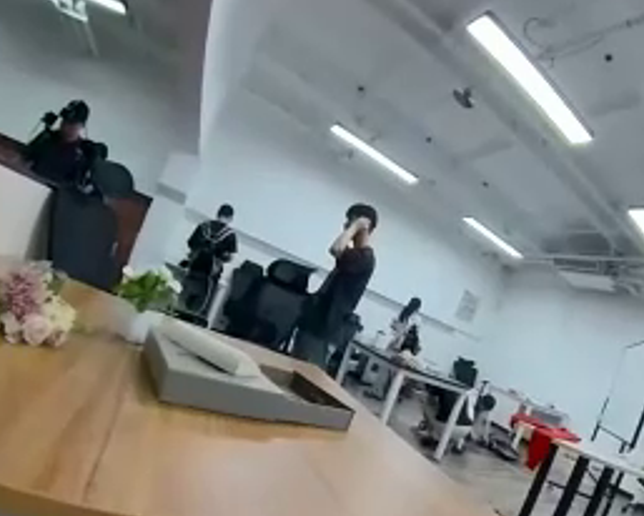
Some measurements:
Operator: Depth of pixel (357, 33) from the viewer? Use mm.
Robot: Around 3744 millimeters
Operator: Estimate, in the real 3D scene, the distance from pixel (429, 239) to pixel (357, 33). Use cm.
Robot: Around 325.7 centimeters
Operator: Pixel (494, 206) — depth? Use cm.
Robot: Around 542.9 centimeters
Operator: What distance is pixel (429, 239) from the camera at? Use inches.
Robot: Around 235.3 inches
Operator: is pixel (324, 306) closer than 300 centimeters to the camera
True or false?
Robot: True
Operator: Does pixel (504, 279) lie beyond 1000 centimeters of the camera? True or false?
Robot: False
